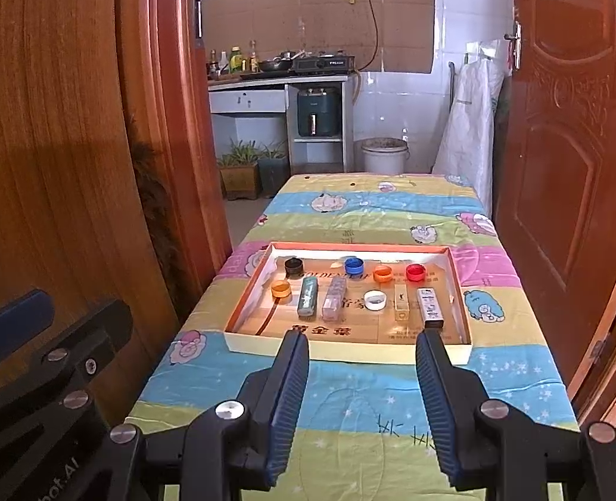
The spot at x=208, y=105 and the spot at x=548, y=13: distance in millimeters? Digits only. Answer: 979
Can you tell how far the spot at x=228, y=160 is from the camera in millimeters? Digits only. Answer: 2254
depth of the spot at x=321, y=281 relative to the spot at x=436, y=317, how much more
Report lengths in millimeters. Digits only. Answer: 121
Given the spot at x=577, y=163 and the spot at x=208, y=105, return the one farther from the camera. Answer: spot at x=577, y=163
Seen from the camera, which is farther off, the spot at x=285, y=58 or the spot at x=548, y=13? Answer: spot at x=285, y=58
